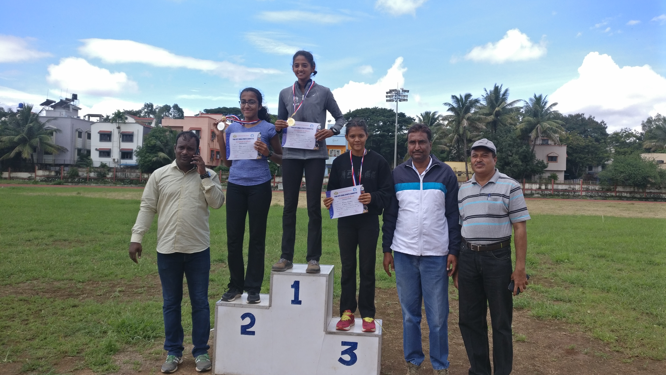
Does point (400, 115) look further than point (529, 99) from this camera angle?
Yes

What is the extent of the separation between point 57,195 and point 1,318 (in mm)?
21228

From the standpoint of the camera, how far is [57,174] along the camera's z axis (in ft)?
130

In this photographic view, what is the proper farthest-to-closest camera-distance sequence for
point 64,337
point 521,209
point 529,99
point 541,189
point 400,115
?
point 400,115, point 529,99, point 541,189, point 64,337, point 521,209

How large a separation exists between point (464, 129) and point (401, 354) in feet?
141

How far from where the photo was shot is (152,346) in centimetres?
449

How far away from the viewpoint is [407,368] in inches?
151

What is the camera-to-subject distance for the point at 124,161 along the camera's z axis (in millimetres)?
48438

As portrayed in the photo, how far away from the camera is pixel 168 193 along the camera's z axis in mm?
3873

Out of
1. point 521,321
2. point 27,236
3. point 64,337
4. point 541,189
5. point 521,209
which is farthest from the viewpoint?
point 541,189

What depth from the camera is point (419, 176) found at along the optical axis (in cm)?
370

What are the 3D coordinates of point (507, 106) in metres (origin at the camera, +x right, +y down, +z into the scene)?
(18.91, -8.79, 45.59)

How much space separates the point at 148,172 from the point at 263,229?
40.3 metres

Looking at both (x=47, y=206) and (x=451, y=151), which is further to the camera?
(x=451, y=151)

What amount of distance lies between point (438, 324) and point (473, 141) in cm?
4714

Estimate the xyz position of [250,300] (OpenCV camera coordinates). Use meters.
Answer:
(-0.77, 1.05, 3.93)

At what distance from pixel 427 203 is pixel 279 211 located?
15219 millimetres

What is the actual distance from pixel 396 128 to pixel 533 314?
108ft

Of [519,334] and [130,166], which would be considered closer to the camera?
[519,334]

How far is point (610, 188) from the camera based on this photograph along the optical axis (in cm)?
3797

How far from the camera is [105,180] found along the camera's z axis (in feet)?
130

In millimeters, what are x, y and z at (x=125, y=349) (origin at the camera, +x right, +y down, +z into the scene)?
(-2172, 1694, 4406)

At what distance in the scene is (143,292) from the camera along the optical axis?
21.1 feet
